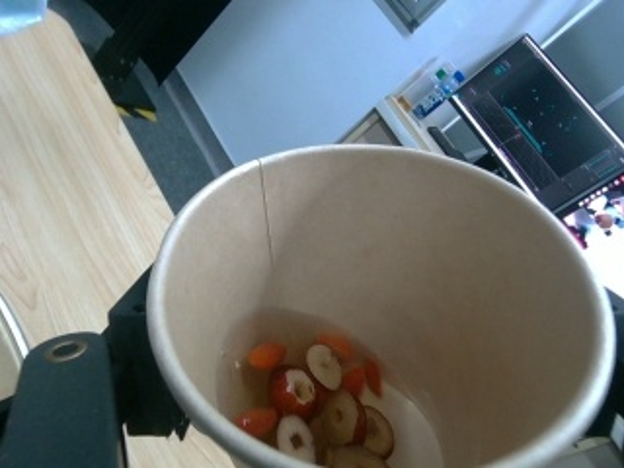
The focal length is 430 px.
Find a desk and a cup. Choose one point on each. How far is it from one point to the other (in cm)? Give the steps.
Desk: at (24, 158), depth ≈ 39.8 cm
Cup: at (383, 301), depth ≈ 12.5 cm
Offset across the image ≈ 31.0 cm
Depth offset = 39.8 − 12.5 = 27.3 cm
Straight-line distance = √(offset across the image² + depth offset²) = √(31.0² + 27.3²) = 41.3 cm
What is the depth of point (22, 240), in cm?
35.1
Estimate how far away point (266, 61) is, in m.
1.64
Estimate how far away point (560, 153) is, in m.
1.59
